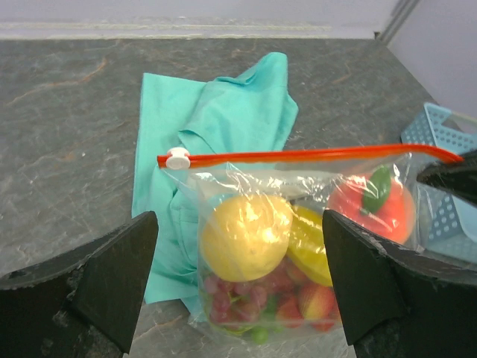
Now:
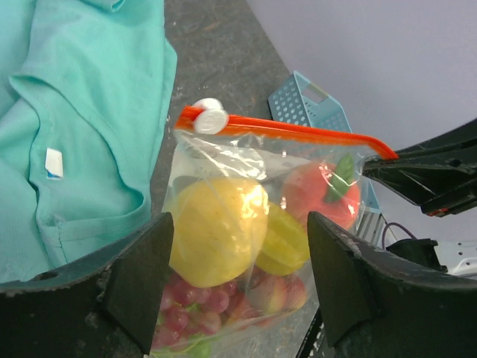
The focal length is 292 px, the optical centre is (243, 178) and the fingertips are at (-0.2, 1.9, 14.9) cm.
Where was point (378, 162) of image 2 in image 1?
[437, 167]
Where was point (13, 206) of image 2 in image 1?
[162, 198]
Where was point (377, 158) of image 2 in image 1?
[439, 163]
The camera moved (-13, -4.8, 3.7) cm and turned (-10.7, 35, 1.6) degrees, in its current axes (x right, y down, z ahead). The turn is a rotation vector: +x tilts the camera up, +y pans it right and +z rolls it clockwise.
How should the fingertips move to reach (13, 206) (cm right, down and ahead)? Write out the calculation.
In image 1: (162, 198)
Lens distortion: small
Without the rotation = (162, 198) rotated by (10.7, -35, -1.6) degrees = (-113, 144)
Parallax in x = -113 - 13 = -126 px
Pixels from centre = -113 - 243 = -356 px
Depth = (focal length · move right - pixels from centre · move ahead) / parallax = (292 · (-13) - (-356) · 3.7) / (-126) = (-3796 - (-1317.2)) / (-126) = -2478.8 / (-126) = 19.7 cm
Right of the camera ≈ -15.7 cm
Down from the camera ≈ 1.9 cm
From the fingertips = (right, down, depth) - fingertips = (-15.7, 1.9, 19.7) - (-0.2, 1.9, 14.9) = (-15.5, 0.0, 4.8) cm
Would the fingertips close on that exact spot? no
